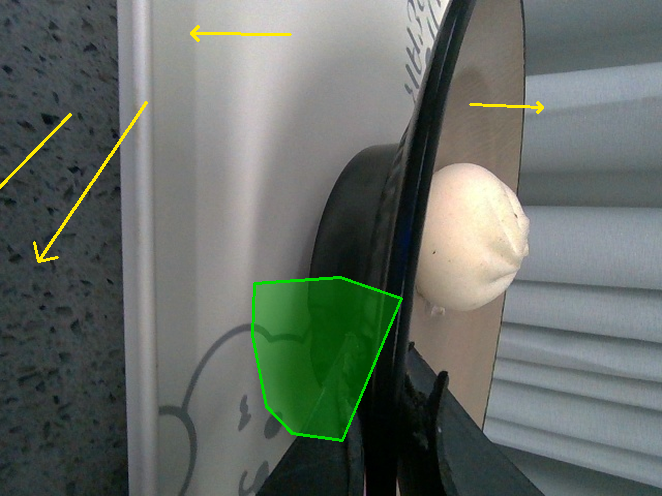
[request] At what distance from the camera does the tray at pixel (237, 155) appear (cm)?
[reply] 11.8 centimeters
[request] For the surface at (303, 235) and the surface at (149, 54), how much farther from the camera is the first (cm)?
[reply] 6.3 centimeters
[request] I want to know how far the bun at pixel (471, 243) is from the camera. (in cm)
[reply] 13.7 centimeters
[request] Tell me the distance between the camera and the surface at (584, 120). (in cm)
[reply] 29.3 centimeters
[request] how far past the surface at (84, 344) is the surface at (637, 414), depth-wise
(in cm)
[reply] 21.7 centimeters
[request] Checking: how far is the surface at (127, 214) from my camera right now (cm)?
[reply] 8.3 centimeters
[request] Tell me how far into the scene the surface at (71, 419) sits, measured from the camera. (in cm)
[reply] 8.3 centimeters
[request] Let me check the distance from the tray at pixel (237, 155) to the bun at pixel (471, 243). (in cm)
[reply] 8.0 centimeters
